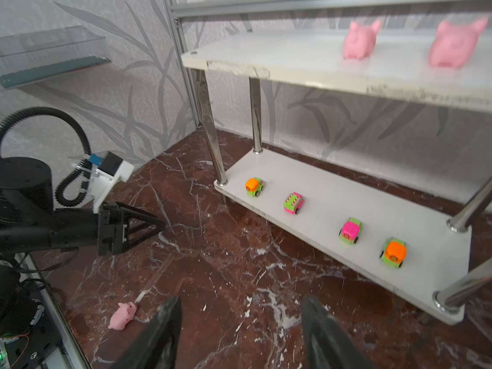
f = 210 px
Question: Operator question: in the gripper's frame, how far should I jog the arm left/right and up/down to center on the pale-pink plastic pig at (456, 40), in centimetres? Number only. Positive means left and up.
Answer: (-19.1, 11.1)

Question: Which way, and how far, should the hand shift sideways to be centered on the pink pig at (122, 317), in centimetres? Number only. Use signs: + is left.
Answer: 21.1

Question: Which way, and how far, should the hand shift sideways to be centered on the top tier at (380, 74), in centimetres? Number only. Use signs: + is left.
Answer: -14.0

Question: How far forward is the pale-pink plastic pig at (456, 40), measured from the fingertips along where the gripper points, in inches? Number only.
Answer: 5.9

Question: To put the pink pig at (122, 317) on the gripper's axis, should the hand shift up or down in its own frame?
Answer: down

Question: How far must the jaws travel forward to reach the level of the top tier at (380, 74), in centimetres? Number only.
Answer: 16.1

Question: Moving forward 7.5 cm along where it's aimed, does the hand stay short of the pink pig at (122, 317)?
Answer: Yes

